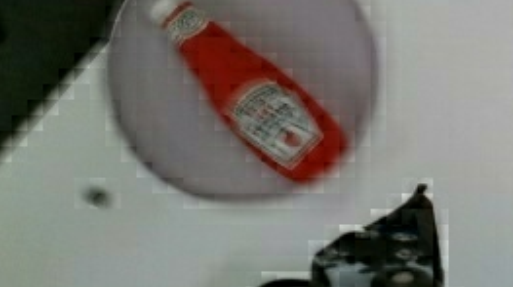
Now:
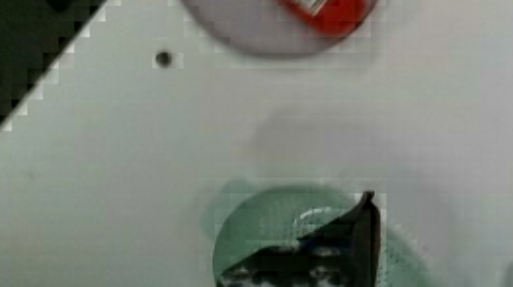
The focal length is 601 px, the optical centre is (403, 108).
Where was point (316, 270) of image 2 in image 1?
on the gripper
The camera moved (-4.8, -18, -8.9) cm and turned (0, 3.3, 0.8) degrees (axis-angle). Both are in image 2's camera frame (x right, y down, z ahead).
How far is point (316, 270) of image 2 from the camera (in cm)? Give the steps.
Match in image 1: it moves with the camera, so can't triangulate
Depth by eye: about 11.3 cm
